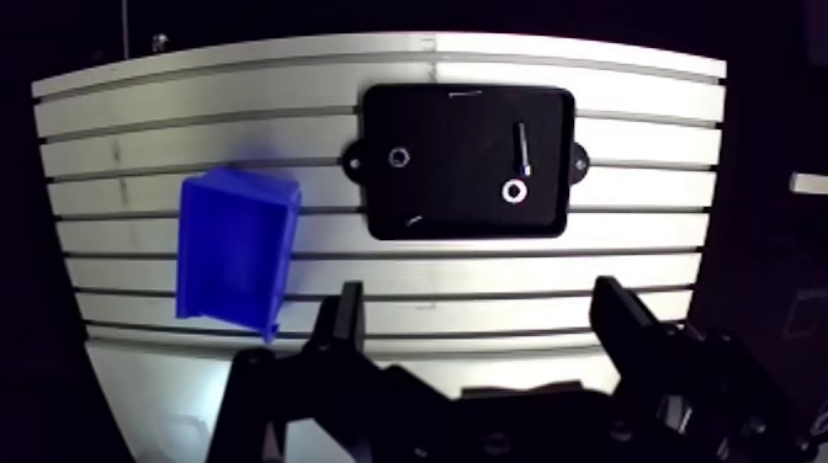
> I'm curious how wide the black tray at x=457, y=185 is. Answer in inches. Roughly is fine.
6 in
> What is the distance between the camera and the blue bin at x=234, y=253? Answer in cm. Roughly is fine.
49 cm
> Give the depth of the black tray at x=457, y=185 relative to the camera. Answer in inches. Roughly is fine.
18 in
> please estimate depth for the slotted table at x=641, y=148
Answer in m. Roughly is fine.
0.44 m
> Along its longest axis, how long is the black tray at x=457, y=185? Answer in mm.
242 mm
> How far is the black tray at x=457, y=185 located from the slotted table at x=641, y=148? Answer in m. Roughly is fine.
0.20 m
